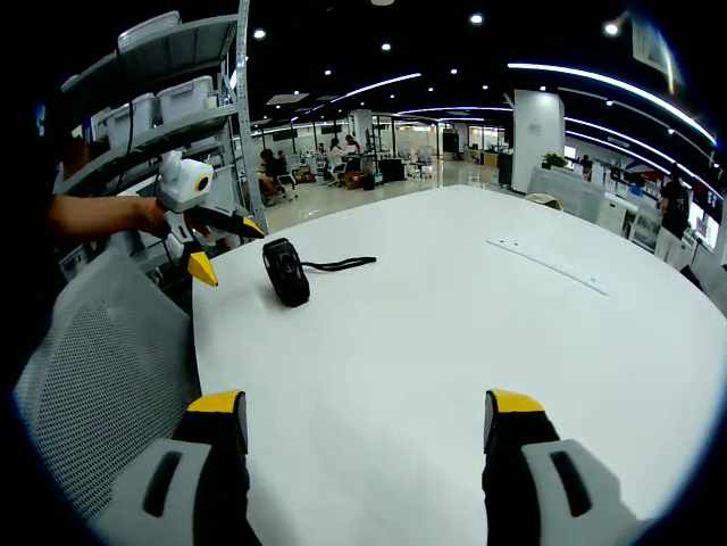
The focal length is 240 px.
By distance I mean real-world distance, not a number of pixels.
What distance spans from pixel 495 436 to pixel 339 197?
4572mm

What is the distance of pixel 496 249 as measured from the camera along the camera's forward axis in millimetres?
451

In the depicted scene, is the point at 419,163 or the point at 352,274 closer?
the point at 352,274

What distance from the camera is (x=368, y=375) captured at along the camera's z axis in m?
0.232

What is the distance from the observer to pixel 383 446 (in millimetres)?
166

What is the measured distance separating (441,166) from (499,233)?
6.039 metres

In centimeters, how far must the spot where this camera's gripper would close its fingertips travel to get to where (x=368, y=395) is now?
9.9

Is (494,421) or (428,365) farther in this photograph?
(428,365)

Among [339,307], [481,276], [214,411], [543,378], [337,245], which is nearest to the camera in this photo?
[214,411]

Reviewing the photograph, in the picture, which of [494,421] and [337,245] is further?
[337,245]

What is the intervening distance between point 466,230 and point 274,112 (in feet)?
22.137

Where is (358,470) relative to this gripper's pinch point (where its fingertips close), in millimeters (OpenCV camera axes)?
(-12, 89, 22)

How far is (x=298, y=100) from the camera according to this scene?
176.65 inches

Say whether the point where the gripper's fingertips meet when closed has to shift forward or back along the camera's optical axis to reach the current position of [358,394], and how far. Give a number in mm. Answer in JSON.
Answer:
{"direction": "forward", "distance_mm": 88}

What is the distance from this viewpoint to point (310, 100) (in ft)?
15.664

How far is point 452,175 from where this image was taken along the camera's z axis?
493.2 centimetres

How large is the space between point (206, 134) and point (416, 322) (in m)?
1.624

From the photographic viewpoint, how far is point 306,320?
31.2 cm

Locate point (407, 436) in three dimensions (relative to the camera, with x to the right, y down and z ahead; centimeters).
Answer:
(3.3, 13.2, 17.2)

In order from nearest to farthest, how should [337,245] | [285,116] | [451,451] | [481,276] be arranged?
[451,451] → [481,276] → [337,245] → [285,116]

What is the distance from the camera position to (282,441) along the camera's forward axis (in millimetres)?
169

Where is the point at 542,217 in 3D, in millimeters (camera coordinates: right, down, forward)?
(600, -219, 645)

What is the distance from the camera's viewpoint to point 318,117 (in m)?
5.525

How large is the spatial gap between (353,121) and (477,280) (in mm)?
6866

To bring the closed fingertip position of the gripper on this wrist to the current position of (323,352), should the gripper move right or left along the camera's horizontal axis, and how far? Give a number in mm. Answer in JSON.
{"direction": "left", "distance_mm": 55}

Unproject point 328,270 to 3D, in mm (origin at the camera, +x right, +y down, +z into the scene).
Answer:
(-69, -20, 415)

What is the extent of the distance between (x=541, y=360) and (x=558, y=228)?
0.589 m
